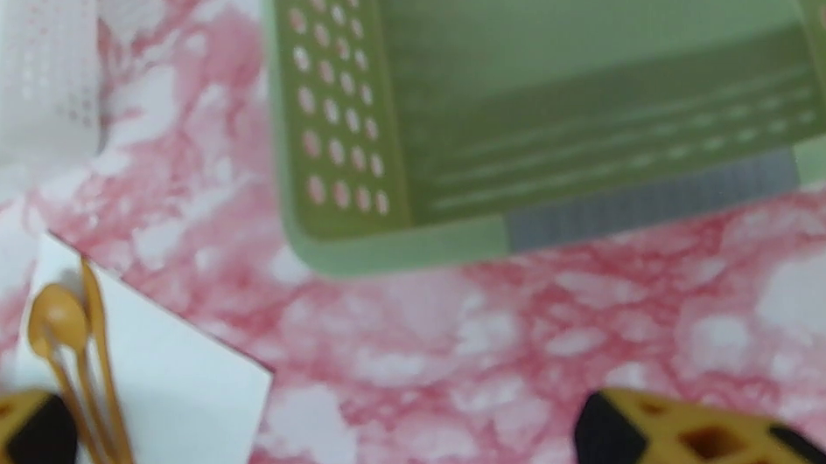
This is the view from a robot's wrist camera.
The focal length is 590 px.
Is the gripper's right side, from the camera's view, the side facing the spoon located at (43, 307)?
no
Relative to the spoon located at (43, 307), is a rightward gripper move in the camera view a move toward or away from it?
away from
